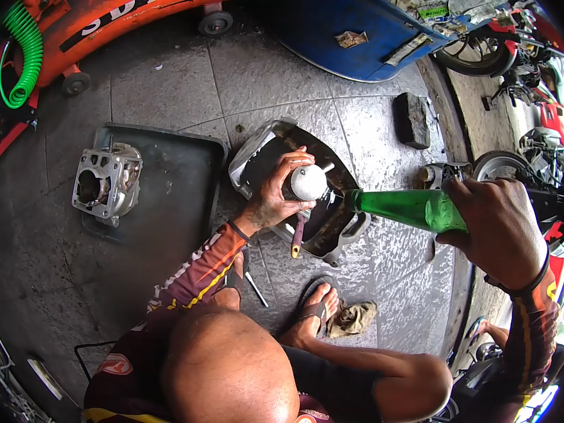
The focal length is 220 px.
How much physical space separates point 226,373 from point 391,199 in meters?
0.24

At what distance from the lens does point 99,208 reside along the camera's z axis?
0.30 m

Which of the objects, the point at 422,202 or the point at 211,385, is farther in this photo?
the point at 422,202

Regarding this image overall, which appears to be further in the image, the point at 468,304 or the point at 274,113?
the point at 468,304

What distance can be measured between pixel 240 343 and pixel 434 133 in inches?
34.40

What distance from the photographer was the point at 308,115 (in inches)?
20.45

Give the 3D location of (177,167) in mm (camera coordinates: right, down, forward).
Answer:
(-240, -100, 451)

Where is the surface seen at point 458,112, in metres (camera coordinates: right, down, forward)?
(0.883, -0.490, 0.726)

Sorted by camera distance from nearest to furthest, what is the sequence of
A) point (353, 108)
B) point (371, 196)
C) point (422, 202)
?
point (422, 202) < point (371, 196) < point (353, 108)

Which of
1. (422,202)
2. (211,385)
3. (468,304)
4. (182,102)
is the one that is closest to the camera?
(211,385)

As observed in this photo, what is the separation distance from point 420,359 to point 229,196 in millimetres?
508

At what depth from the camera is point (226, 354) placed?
10.8 centimetres

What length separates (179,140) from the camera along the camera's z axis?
44.5 centimetres

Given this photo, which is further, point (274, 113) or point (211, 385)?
point (274, 113)

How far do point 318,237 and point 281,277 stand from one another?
13.6 centimetres

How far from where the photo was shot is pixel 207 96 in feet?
1.50

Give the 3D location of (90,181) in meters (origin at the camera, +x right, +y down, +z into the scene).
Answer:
(-0.405, -0.063, 0.323)

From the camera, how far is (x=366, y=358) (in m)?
0.29

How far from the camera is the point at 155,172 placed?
0.44m

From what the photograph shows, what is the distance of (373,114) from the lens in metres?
0.56

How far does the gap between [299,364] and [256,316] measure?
21.8 cm

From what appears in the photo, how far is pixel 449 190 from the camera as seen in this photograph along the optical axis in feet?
0.56

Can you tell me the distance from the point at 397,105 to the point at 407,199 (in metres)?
0.54
